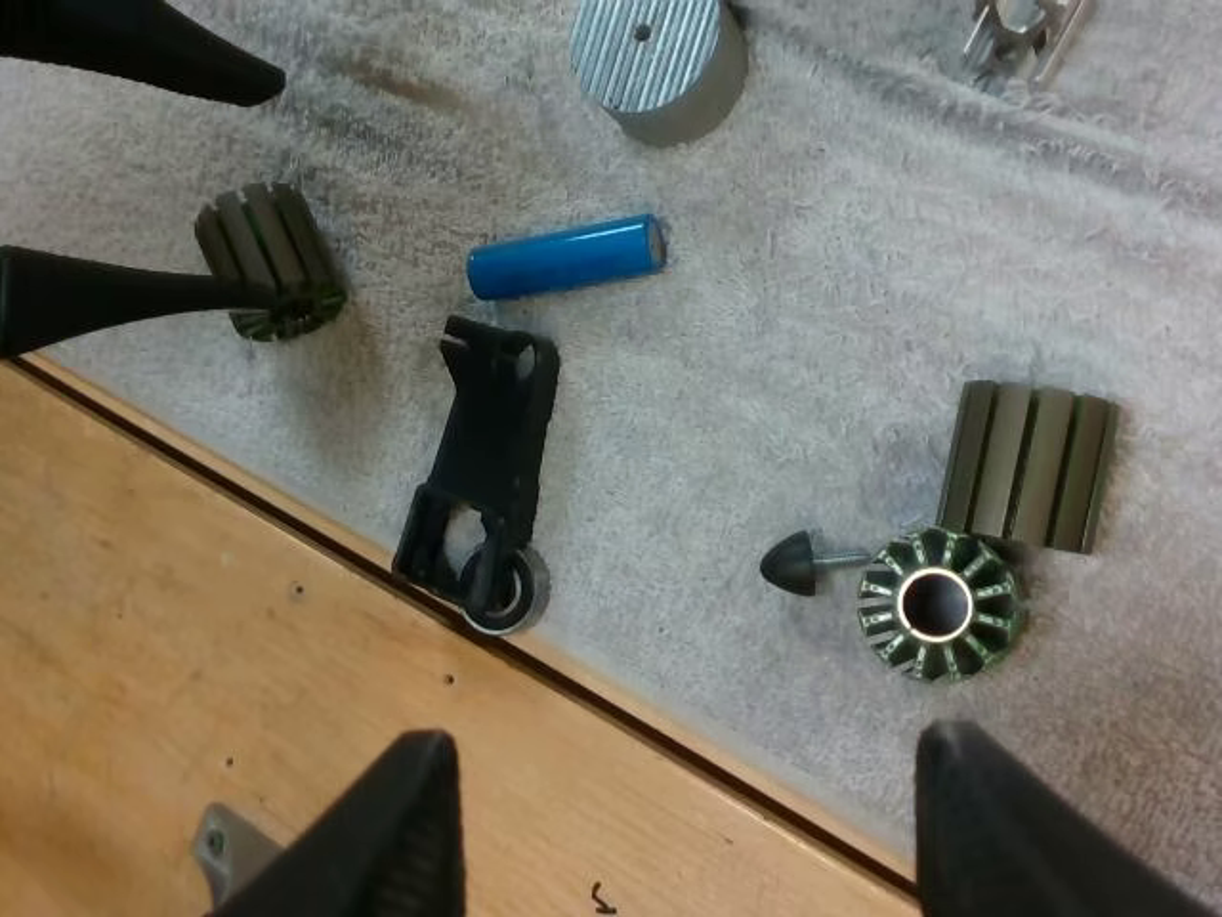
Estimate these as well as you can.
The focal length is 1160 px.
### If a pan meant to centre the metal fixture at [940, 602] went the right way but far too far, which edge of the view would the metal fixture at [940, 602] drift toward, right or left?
left

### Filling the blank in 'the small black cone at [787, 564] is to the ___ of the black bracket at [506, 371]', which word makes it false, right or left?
left

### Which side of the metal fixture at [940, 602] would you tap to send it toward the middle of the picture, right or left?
right

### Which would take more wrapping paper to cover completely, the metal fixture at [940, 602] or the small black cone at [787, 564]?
the metal fixture

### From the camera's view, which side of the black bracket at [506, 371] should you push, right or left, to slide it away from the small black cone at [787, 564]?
right

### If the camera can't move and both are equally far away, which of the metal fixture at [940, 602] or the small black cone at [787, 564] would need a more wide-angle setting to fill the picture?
the metal fixture

